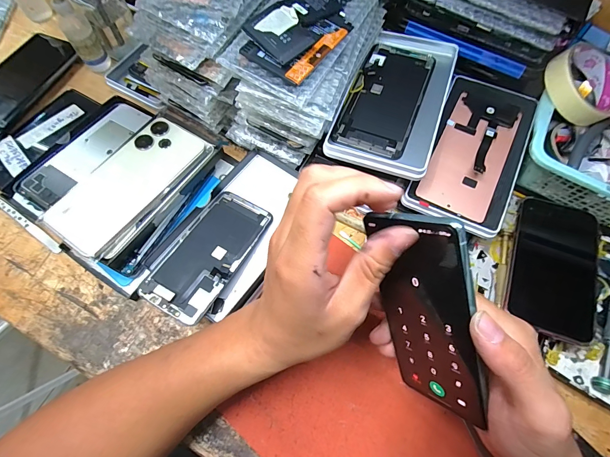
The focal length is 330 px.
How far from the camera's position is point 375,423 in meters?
0.29

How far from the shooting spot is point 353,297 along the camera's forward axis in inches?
7.71

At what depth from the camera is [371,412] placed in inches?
11.58

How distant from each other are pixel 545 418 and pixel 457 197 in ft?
0.69

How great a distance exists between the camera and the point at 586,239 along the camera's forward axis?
1.103 ft

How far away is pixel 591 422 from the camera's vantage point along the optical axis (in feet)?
0.97

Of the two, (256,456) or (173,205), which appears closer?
(256,456)

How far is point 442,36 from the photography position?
36.8cm

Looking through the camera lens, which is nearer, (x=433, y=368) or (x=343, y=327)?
(x=343, y=327)

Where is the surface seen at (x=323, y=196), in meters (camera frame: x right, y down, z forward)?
(0.009, -0.016, 0.166)

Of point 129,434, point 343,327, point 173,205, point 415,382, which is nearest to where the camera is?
point 343,327

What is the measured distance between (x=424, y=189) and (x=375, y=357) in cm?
17.6

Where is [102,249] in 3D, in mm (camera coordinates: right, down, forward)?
(-197, 21, 319)

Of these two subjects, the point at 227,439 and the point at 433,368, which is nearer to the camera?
the point at 433,368

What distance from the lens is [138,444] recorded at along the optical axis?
235mm

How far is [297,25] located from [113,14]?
0.30 meters

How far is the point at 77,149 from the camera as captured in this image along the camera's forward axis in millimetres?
389

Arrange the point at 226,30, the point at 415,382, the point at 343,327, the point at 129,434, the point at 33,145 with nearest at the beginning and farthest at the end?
the point at 343,327 → the point at 129,434 → the point at 415,382 → the point at 226,30 → the point at 33,145

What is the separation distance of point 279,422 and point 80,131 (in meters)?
0.40

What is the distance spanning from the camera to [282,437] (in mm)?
284

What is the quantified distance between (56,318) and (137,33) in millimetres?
289

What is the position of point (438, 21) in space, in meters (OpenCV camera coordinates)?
(0.149, -0.230, 0.364)

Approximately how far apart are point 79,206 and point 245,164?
6.86 inches
